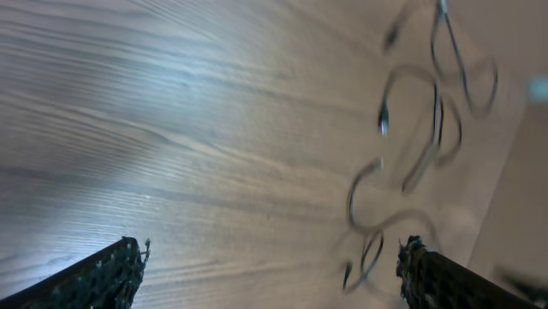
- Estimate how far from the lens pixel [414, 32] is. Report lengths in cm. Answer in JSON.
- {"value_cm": 50}
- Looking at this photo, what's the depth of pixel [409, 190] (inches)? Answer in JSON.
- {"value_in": 23}
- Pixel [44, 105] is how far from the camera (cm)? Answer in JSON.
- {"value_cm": 27}
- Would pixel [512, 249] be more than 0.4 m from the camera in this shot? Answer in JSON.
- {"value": true}
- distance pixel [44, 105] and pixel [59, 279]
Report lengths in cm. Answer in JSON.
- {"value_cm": 29}
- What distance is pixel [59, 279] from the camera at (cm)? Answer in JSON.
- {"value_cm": 6}
